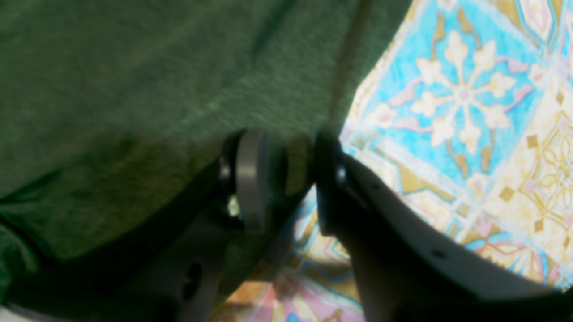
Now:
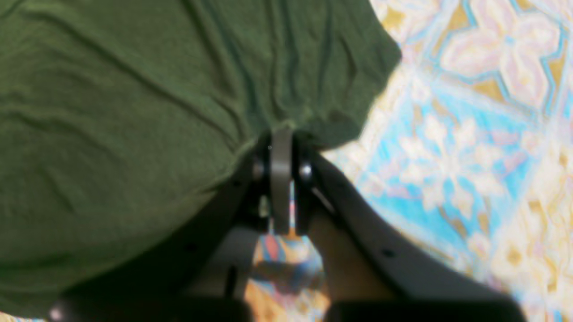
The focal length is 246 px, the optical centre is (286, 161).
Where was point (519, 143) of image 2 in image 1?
[529, 73]
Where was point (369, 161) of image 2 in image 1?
[379, 84]
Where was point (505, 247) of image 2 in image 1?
[500, 184]
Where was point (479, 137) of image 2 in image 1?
[496, 63]
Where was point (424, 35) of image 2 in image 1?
out of view
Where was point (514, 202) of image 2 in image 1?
[515, 137]
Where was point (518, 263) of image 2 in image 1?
[509, 200]
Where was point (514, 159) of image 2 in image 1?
[521, 90]
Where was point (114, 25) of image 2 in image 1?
out of view
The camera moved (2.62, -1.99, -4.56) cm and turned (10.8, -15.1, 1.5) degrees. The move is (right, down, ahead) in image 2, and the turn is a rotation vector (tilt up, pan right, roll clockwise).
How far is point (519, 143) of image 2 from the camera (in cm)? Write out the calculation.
In image 1: (529, 73)
Lens distortion: small
Without the rotation = (529, 73) rotated by (-10.8, 15.1, -1.5) degrees = (678, 90)
Shift in x = 678 − 519 = 159 px
Pixels from centre = 678 − 286 = 392 px
Depth = (focal length × move right − pixels from centre × move ahead) / shift = (246 × 2.62 − 392 × (-4.56)) / 159 = (644.52 − (-1787.52)) / 159 = 2432.04 / 159 = 15.3 cm
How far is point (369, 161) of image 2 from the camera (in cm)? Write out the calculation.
In image 1: (379, 84)
Lens distortion: small
Without the rotation = (379, 84) rotated by (-10.8, 15.1, -1.5) degrees = (455, 122)
Shift in x = 455 − 369 = 86 px
Pixels from centre = 455 − 286 = 169 px
Depth = (focal length × move right − pixels from centre × move ahead) / shift = (246 × 2.62 − 169 × (-4.56)) / 86 = (644.52 − (-770.64)) / 86 = 1415.16 / 86 = 16.5 cm
